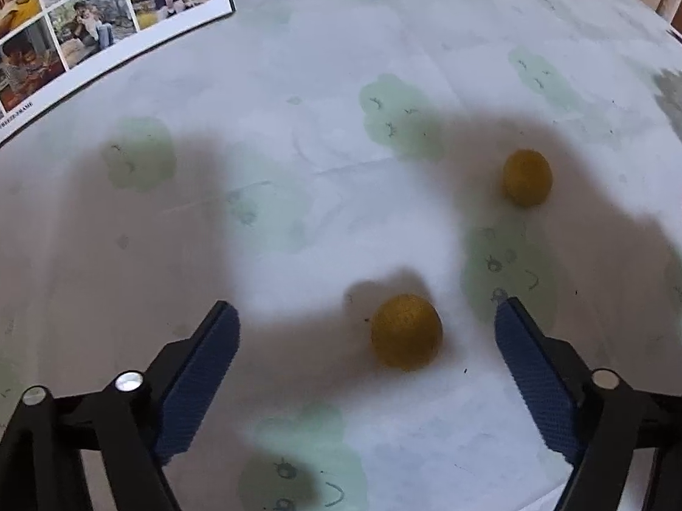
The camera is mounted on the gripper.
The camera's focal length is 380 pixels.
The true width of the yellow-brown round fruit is 2.5 centimetres.
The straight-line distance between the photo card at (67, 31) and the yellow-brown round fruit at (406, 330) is 29.6 centimetres.
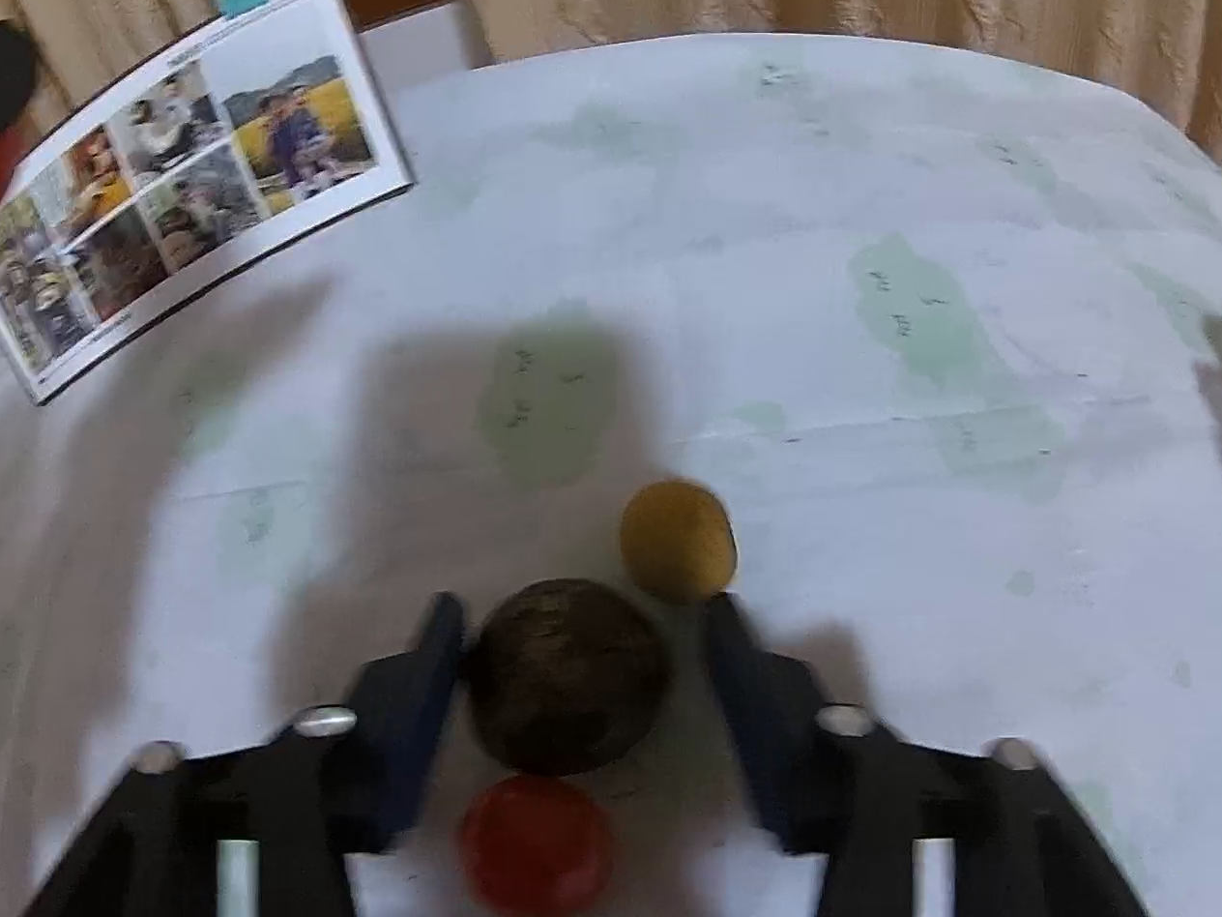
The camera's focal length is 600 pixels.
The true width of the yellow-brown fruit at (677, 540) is 2.4 centimetres.
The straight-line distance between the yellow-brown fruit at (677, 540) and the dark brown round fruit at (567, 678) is 3.6 centimetres.
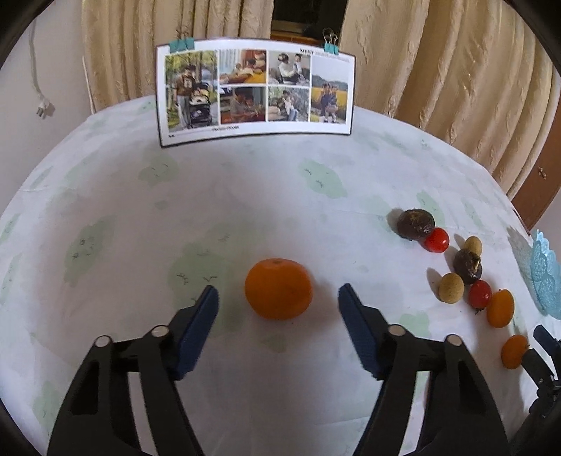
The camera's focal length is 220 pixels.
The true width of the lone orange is 3.8 centimetres.
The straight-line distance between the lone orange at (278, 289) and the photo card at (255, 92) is 24.9 centimetres.
